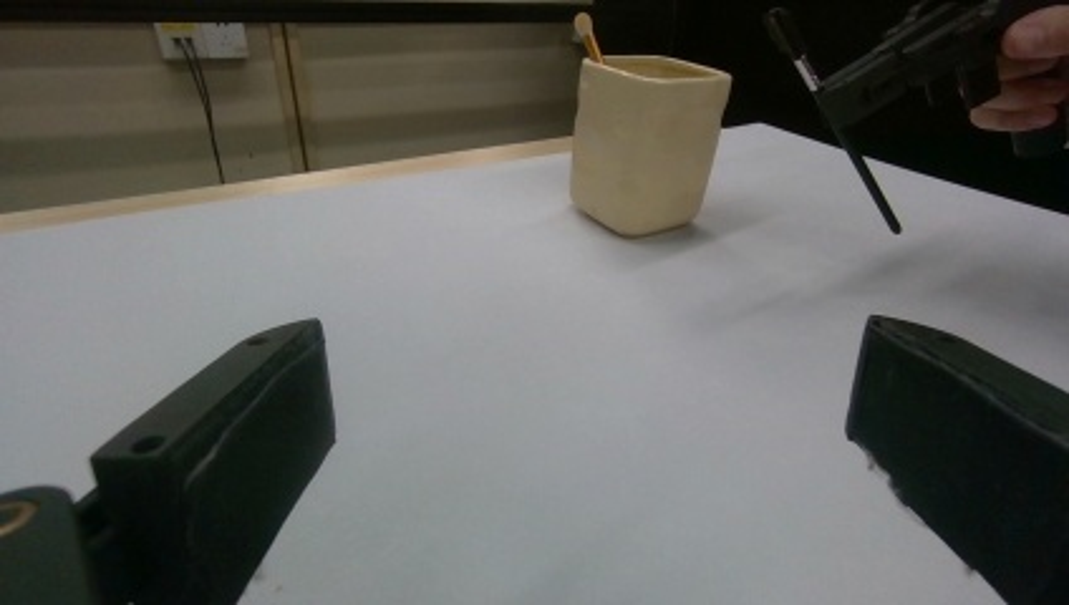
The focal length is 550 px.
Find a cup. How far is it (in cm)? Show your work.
Position in the image: (646, 144)
Opposite edges: (576, 121), (713, 153)
Size in pixels = sqrt((713 - 576)^2 + (153 - 121)^2) = 141 px
True size ≈ 9.8 cm
Distance from the camera = focal length * true size / size in pixels = 550 * 9.8 / 141 = 38.2 cm
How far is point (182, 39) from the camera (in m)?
1.182
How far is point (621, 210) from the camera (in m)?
0.381
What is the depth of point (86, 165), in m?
1.180
